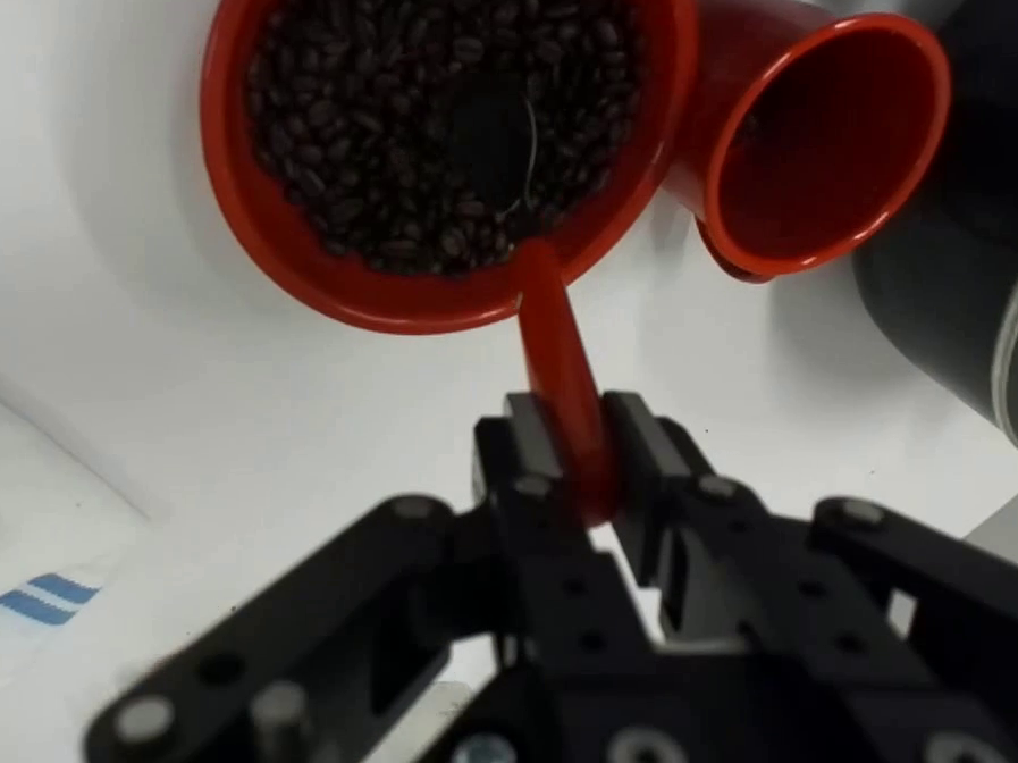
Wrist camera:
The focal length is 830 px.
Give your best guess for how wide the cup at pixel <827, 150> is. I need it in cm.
9.0 centimetres

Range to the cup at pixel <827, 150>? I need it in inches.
12.4 inches

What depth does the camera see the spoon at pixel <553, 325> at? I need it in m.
0.178 metres

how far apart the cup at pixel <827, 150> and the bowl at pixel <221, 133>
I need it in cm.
22.5 centimetres

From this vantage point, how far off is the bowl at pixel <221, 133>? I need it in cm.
25.1 centimetres

